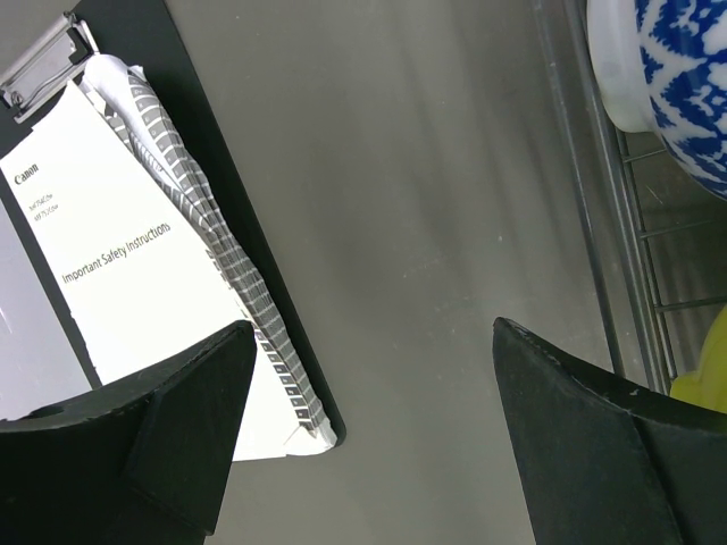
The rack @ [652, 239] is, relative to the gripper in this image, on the right.
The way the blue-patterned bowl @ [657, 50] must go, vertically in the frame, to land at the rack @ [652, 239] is down.
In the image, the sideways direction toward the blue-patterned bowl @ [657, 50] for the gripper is right.
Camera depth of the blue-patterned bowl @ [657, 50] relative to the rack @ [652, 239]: closer.
